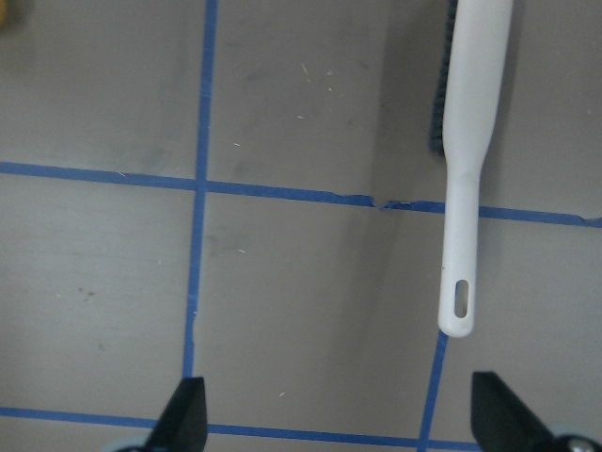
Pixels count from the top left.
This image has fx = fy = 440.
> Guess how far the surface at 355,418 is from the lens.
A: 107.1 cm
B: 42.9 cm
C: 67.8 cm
B: 42.9 cm
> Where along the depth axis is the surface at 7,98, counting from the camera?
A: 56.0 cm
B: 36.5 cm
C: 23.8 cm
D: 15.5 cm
B: 36.5 cm
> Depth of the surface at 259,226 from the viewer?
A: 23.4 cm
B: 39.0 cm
B: 39.0 cm
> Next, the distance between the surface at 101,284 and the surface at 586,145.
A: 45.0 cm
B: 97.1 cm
A: 45.0 cm
